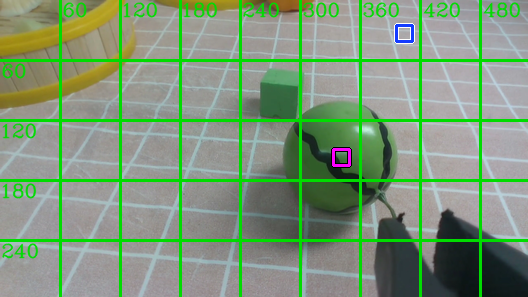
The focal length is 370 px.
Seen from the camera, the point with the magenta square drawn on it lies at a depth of 0.223 m.
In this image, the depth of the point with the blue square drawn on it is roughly 0.489 m.
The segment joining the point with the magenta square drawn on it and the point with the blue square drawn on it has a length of 0.337 m.
